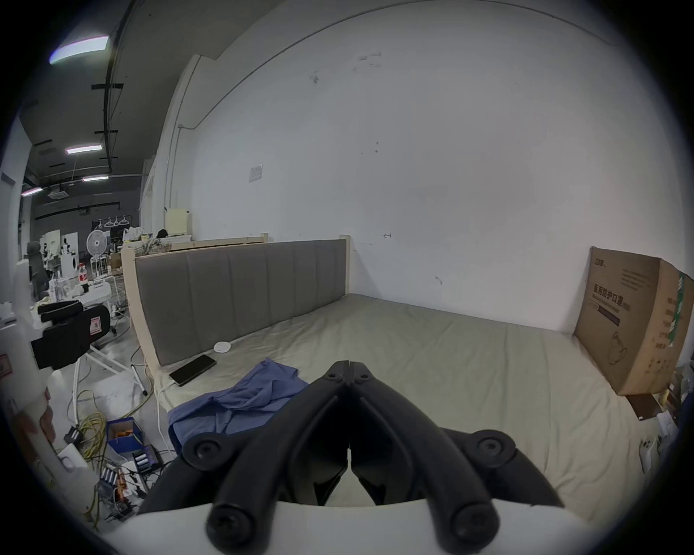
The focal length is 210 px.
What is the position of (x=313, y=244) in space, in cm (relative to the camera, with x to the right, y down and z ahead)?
(-17.0, -17.2, 102.6)

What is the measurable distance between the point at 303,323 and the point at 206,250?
504 millimetres

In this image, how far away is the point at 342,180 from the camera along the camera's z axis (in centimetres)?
130.6

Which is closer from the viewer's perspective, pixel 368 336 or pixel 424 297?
pixel 368 336

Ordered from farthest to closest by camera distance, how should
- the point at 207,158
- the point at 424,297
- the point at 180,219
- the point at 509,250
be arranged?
the point at 180,219 → the point at 207,158 → the point at 424,297 → the point at 509,250

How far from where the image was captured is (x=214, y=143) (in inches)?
91.52

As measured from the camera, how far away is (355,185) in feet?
4.129

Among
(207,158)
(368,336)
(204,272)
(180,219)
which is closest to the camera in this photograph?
(204,272)

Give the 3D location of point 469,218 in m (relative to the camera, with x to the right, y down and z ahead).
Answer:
(0.652, -0.319, 0.941)

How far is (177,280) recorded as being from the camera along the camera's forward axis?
0.493 m

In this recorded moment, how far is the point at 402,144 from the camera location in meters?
1.042

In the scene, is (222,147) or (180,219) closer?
(222,147)

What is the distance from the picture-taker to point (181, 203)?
10.034 feet

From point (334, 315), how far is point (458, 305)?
0.691 meters

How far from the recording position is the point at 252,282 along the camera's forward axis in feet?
2.428

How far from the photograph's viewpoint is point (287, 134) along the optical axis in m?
1.500

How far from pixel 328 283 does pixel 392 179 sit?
73.3 cm

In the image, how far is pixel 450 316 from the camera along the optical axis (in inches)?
38.77

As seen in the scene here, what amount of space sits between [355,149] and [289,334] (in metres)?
1.198

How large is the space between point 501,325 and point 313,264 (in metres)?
1.036

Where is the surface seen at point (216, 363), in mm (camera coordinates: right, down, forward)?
(-413, 271, 534)

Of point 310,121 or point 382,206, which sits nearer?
point 382,206

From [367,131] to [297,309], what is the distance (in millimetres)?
1194
